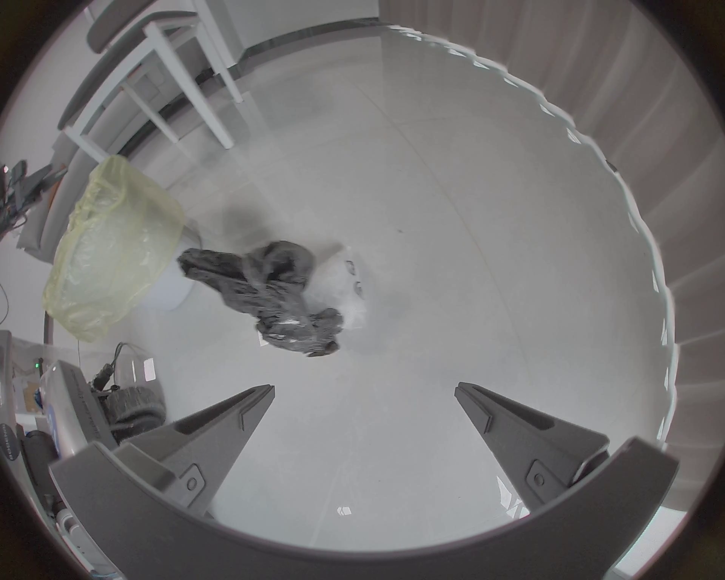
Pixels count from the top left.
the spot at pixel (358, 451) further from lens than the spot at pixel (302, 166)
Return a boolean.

false

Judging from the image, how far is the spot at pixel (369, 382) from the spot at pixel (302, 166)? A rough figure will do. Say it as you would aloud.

forty-one centimetres

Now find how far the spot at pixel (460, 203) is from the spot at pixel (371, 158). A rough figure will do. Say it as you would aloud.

nineteen centimetres

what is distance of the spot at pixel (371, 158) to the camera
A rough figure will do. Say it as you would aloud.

thirty-four centimetres

